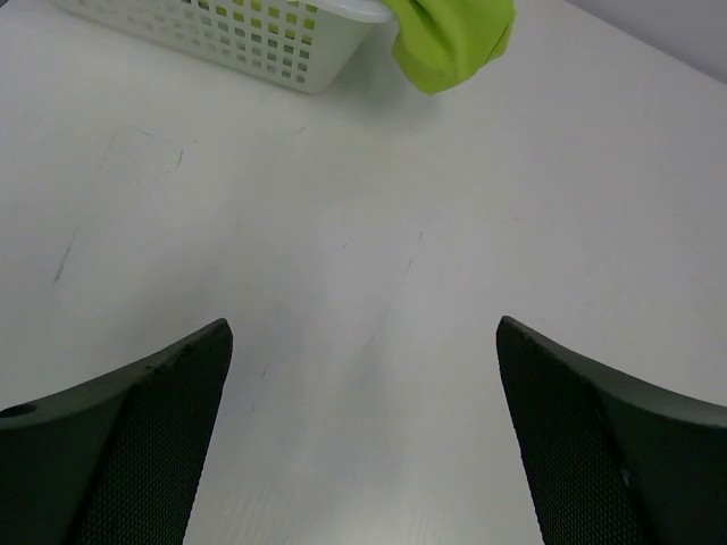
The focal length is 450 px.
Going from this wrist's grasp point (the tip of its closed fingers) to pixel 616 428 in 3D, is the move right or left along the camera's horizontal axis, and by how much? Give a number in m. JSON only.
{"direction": "right", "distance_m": 0.048}

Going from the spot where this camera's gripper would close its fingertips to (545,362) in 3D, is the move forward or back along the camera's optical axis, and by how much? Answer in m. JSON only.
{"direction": "back", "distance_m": 0.040}

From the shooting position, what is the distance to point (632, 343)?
0.326m

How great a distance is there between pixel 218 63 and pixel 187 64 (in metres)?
0.020

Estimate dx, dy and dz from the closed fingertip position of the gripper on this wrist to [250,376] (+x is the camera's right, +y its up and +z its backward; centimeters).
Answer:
(-5.6, -3.9, -9.0)

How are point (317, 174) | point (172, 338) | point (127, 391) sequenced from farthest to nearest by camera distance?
1. point (317, 174)
2. point (172, 338)
3. point (127, 391)

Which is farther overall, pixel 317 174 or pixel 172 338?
pixel 317 174

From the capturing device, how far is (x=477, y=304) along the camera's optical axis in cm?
30.1

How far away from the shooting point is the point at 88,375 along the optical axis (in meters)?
0.218

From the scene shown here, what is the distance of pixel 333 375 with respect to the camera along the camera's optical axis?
9.98 inches

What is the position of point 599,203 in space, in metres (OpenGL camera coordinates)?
(0.207, 0.058, -0.378)

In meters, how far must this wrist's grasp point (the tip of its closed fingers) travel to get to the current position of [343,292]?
0.127

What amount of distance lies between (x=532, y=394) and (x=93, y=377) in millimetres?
204

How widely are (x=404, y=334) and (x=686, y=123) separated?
16.77 inches

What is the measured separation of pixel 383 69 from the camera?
361mm

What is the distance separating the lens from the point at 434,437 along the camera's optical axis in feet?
0.839

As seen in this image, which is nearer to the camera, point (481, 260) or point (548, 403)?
point (548, 403)

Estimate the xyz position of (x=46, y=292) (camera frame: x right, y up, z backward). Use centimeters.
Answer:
(-15.8, -1.1, -22.5)

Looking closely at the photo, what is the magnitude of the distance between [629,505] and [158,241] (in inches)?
9.70

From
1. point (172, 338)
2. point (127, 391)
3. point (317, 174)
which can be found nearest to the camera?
point (127, 391)

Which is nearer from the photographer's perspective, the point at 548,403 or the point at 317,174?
the point at 548,403

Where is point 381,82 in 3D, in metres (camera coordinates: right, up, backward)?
(0.018, 0.151, -0.355)

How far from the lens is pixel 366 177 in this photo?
315 mm

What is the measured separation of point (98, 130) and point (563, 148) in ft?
1.189

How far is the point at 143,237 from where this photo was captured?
0.251 metres

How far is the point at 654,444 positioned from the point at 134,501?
96mm

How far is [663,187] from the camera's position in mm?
413
